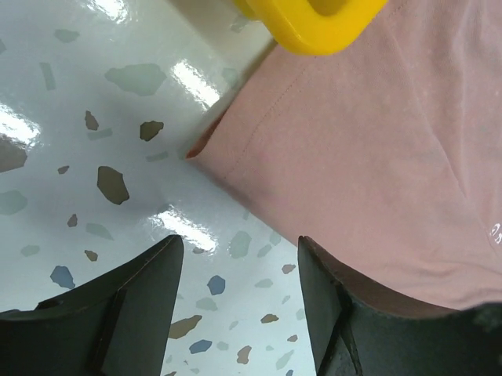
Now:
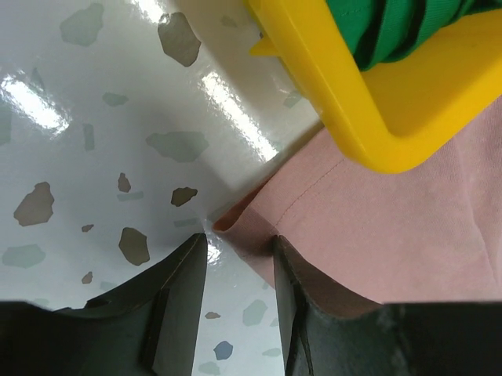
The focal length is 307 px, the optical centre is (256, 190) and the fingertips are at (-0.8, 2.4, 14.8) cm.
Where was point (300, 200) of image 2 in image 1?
[263, 124]
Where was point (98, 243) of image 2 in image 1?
[76, 185]
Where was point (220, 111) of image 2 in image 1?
[171, 41]
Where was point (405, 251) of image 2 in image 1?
[373, 169]
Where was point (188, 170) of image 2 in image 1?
[151, 103]
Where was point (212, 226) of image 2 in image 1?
[183, 159]
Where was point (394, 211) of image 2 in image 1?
[355, 128]
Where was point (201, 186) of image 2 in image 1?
[166, 119]
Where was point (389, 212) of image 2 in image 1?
[350, 130]
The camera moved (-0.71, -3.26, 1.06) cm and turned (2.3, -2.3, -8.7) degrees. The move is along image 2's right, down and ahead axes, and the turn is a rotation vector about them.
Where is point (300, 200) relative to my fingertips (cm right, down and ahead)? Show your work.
Same point in image 1: (263, 124)
Lens distortion: small
Corrected for the turn = (263, 124) rotated by (-2.3, 2.3, 8.7) degrees = (284, 139)
Parallax in y = 139 − 200 = -61 px
Pixels from centre = 139 − 190 = -51 px
Depth = (focal length × move down − pixels from centre × move ahead) / parallax = (307 × (-3.26) − (-51) × 1.06) / (-61) = (-1000.82 − (-54.06)) / (-61) = -946.76 / (-61) = 15.5 cm
Right of the camera = (x − centre x) × depth / focal length = (300 − 256) × 15.5 / 307 = 2.2 cm
Down from the camera = (y − centre y) × depth / focal length = (200 − 190) × 15.5 / 307 = 0.5 cm
Offset = (right, down, depth) − fingertips = (2.2, 0.5, 15.5) − (-0.8, 2.4, 14.8) = (3.0, -1.9, 0.7) cm
Between the fingers? no
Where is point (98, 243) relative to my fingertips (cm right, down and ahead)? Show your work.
Same point in image 1: (76, 185)
Lens distortion: small
Corrected for the turn = (76, 185) rotated by (-2.3, 2.3, 8.7) degrees = (94, 172)
Parallax in y = 172 − 243 = -71 px
Pixels from centre = 172 − 190 = -18 px
Depth = (focal length × move down − pixels from centre × move ahead) / parallax = (307 × (-3.26) − (-18) × 1.06) / (-71) = (-1000.82 − (-19.08)) / (-71) = -981.74 / (-71) = 13.8 cm
Right of the camera = (x − centre x) × depth / focal length = (98 − 256) × 13.8 / 307 = -7.1 cm
Down from the camera = (y − centre y) × depth / focal length = (243 − 190) × 13.8 / 307 = 2.4 cm
Offset = (right, down, depth) − fingertips = (-7.1, 2.4, 13.8) − (-0.8, 2.4, 14.8) = (-6.3, 0.0, -1.0) cm
Between the fingers? no
